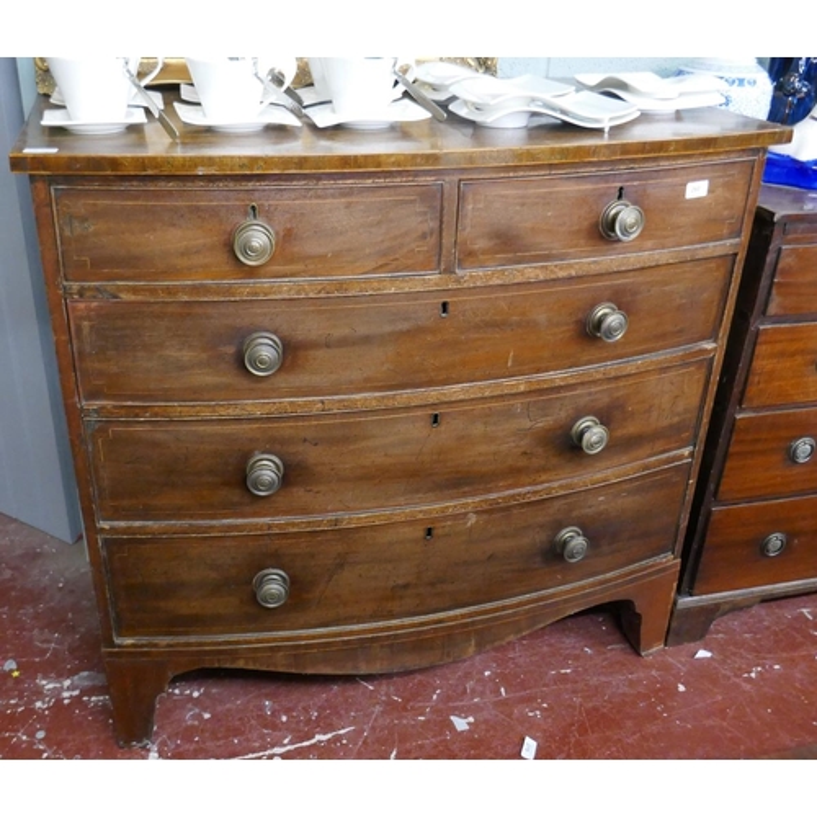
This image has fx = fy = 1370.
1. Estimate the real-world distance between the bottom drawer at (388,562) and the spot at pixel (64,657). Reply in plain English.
The distance separating the bottom drawer at (388,562) and the spot at pixel (64,657) is roughly 0.67 m.
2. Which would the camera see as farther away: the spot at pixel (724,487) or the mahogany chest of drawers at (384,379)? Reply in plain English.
Ranking the spot at pixel (724,487) and the mahogany chest of drawers at (384,379) by depth, the farther comes out as the spot at pixel (724,487).
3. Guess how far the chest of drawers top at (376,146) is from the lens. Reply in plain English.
Judging by eye, the chest of drawers top at (376,146) is 1.85 m from the camera.
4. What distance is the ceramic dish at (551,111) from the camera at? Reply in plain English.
Looking through the camera, the ceramic dish at (551,111) is about 1.97 m away.
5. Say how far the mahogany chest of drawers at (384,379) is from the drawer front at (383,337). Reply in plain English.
From the mahogany chest of drawers at (384,379) to the drawer front at (383,337) it is 0.07 m.
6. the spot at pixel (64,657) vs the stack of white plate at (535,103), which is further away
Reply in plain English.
Between the spot at pixel (64,657) and the stack of white plate at (535,103), the greater distance from the camera belongs to the spot at pixel (64,657).
